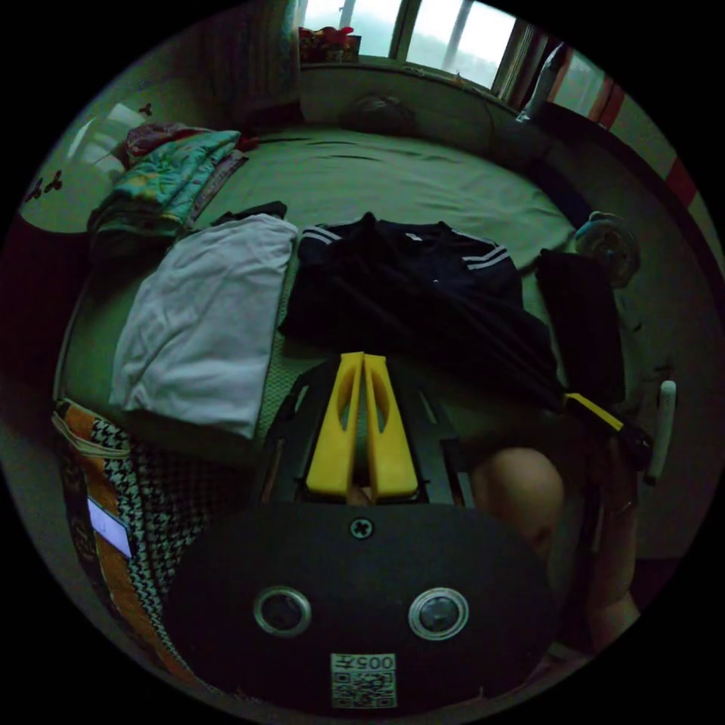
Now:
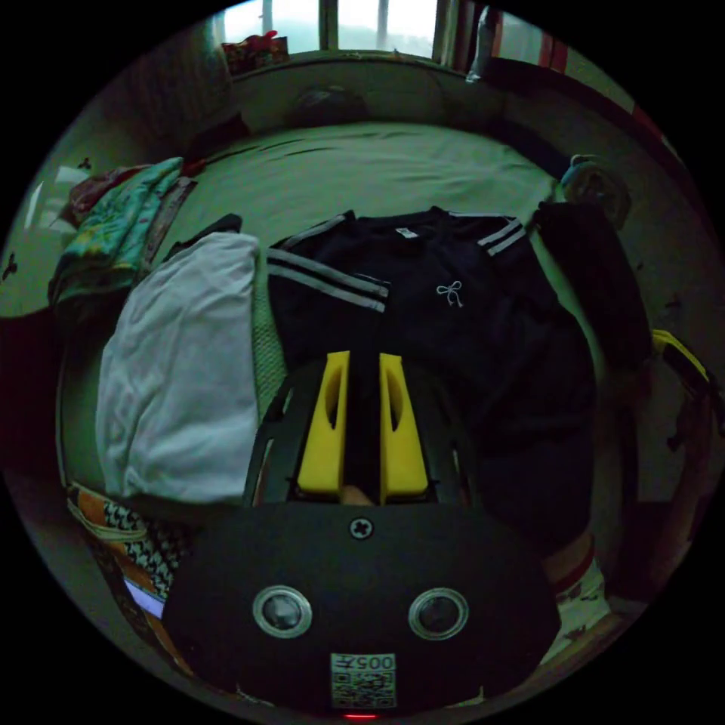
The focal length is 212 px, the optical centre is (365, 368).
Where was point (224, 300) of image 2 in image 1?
[263, 270]
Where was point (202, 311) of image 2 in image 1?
[243, 274]
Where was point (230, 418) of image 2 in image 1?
[246, 359]
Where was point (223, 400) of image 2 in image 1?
[244, 345]
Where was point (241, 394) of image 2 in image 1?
[260, 344]
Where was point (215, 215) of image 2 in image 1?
[262, 196]
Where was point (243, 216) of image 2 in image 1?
[288, 205]
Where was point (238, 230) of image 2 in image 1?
[282, 217]
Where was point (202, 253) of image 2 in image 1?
[251, 228]
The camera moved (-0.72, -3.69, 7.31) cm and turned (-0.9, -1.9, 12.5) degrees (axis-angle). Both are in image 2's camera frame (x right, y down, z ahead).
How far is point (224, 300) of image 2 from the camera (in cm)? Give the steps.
Same point in image 1: (263, 270)
Lens distortion: too large to triangulate
Depth by eye ≈ 21.6 cm
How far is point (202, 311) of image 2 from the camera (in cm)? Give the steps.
Same point in image 1: (243, 274)
Lens distortion: too large to triangulate
Depth by eye ≈ 20.7 cm
